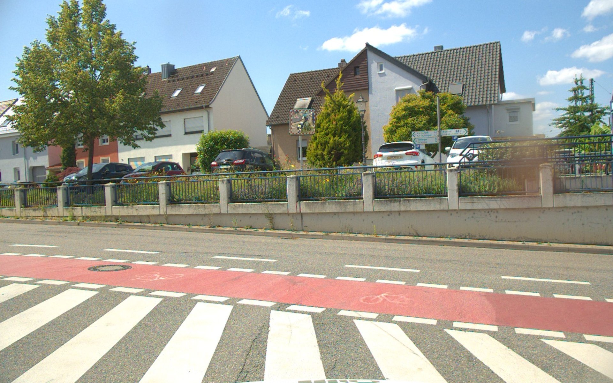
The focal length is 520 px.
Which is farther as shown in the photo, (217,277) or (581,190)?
(581,190)

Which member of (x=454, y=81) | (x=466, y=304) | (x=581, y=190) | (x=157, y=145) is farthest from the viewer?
(x=157, y=145)

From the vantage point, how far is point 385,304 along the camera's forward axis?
7.07 m

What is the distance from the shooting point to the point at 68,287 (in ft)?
25.1

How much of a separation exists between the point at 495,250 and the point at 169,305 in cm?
958

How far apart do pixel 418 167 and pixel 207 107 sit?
29.2 m

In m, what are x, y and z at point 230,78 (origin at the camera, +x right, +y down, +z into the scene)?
(-7.32, -9.44, 46.60)

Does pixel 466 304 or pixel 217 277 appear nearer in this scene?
pixel 466 304

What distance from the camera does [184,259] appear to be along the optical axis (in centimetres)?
1064

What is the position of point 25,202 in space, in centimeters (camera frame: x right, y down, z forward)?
(-1214, 55, 2189)

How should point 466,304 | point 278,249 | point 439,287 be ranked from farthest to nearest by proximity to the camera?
point 278,249 → point 439,287 → point 466,304

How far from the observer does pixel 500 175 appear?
15866 millimetres

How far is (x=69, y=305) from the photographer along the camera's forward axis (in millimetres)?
6507

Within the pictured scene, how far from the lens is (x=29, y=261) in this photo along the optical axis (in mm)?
10051

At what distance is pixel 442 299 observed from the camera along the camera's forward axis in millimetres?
7352

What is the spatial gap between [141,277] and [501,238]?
10328mm

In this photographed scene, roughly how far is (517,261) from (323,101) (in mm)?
28114

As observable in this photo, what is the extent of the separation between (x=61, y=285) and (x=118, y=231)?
32.4 feet

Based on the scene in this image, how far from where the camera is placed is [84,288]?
24.5 ft

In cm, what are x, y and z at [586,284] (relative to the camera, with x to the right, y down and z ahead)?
(475, 158, 892)

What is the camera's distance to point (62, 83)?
23.3 m

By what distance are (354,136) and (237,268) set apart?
2410 centimetres

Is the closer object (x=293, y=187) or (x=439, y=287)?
(x=439, y=287)
